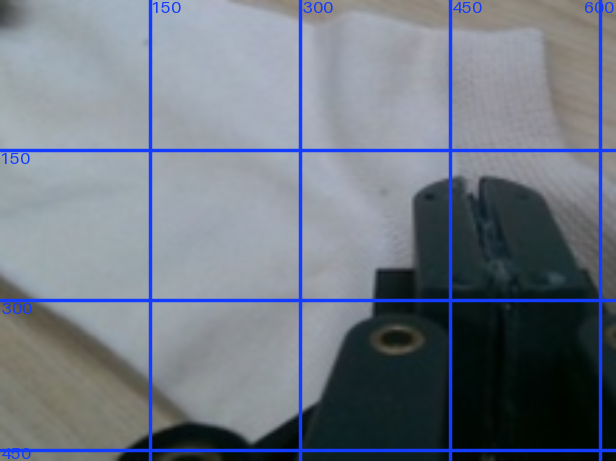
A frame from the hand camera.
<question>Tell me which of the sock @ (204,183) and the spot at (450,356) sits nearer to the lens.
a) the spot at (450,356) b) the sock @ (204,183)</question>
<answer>a)</answer>
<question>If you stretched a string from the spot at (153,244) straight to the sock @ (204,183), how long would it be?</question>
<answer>13 mm</answer>
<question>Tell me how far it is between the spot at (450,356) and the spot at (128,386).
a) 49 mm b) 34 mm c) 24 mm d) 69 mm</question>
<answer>d)</answer>
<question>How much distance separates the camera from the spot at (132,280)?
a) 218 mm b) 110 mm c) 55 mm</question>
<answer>b)</answer>
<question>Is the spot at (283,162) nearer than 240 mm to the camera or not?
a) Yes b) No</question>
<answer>a)</answer>
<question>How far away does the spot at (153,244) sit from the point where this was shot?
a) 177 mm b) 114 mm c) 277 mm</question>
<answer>b)</answer>
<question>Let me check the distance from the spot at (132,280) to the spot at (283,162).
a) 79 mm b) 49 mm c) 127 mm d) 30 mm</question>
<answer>d)</answer>
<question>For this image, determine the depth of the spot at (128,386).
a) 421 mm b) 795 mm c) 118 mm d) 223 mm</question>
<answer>c)</answer>
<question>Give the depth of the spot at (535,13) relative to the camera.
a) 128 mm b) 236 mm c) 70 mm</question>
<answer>a)</answer>
